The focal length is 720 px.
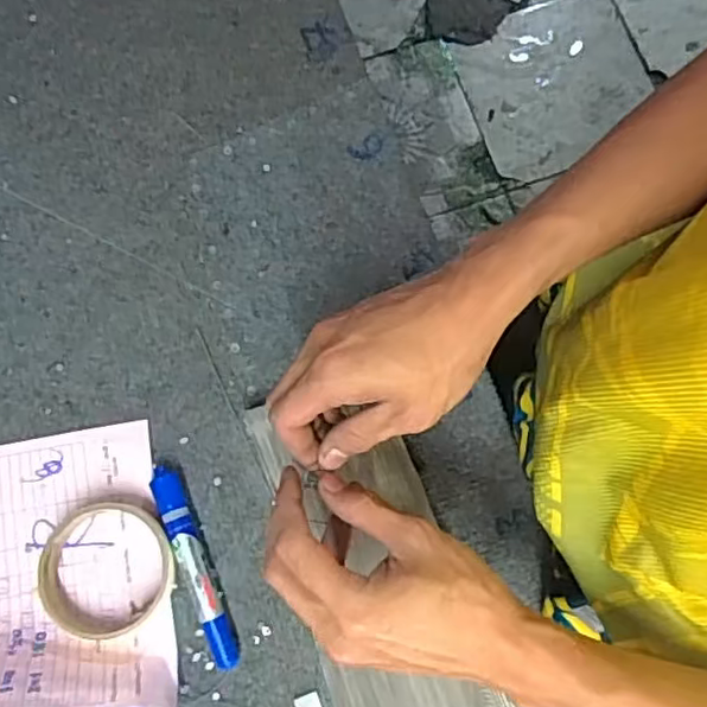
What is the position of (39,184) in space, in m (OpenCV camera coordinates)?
(-0.239, -0.129, 0.549)

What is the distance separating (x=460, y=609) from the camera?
352 millimetres

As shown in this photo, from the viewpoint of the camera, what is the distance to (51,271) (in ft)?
1.759

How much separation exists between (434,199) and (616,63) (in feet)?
1.731

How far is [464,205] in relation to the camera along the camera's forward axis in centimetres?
157.1

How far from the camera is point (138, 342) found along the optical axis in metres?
0.527

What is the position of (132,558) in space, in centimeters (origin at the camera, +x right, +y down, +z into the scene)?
(-15.1, 13.9, 49.2)

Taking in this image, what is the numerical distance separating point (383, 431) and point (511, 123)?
139.2cm

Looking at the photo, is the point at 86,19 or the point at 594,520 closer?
the point at 594,520

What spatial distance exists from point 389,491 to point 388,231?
196mm

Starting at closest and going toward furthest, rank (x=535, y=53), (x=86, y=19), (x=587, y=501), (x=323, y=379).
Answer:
1. (x=323, y=379)
2. (x=587, y=501)
3. (x=86, y=19)
4. (x=535, y=53)

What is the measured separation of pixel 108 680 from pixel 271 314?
0.263m

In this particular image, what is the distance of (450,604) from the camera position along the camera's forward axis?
1.155 feet

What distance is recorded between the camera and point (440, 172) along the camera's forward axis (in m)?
1.589

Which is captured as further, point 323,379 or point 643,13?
point 643,13

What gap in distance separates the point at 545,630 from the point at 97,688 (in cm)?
27.6

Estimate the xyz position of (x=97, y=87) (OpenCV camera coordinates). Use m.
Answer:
(-0.201, -0.210, 0.567)

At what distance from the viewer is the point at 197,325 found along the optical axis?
530 mm

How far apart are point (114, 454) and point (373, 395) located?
23.1 cm

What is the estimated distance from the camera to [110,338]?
1.728ft

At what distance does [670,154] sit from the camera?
357mm

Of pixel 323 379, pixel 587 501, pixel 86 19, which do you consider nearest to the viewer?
pixel 323 379

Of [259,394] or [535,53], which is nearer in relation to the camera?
[259,394]
